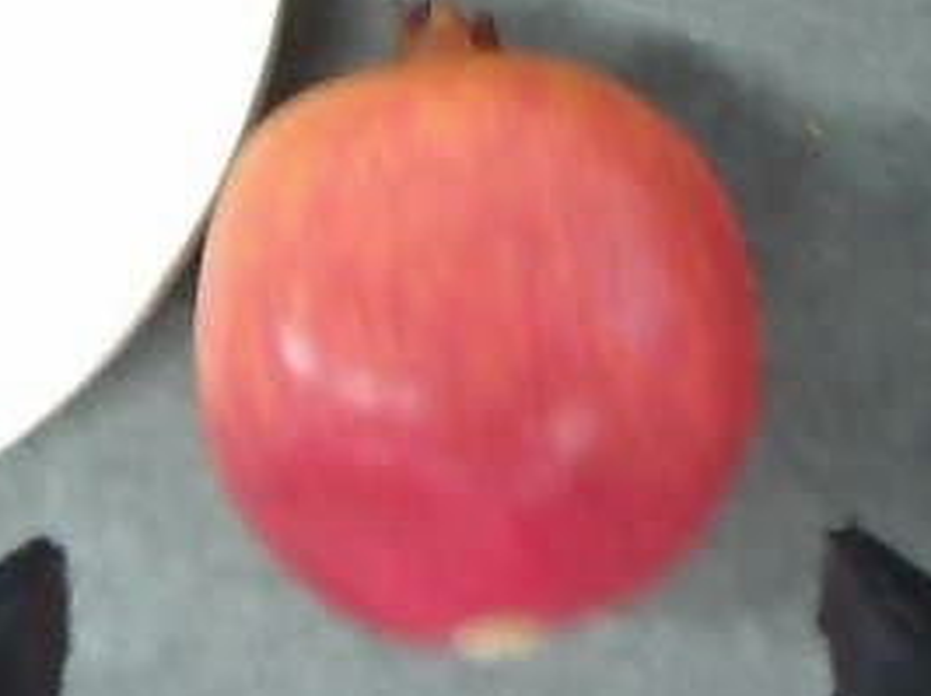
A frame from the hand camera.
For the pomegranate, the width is 7.4 centimeters.
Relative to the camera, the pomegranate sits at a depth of 18.5 centimeters.
